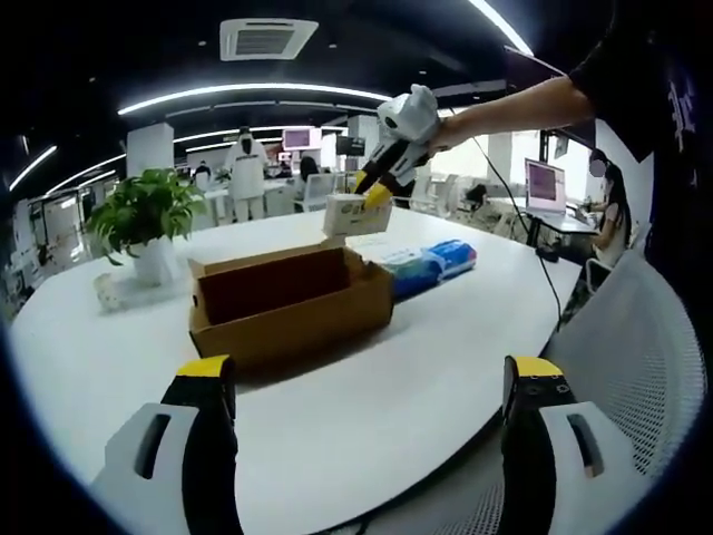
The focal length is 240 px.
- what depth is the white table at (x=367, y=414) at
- Roughly 22.2 centimetres
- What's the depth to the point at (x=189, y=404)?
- Roughly 5.6 centimetres
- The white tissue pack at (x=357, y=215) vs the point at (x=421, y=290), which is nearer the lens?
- The white tissue pack at (x=357, y=215)
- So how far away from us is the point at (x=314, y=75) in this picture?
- Roughly 341.6 centimetres
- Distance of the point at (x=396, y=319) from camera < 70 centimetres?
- Yes
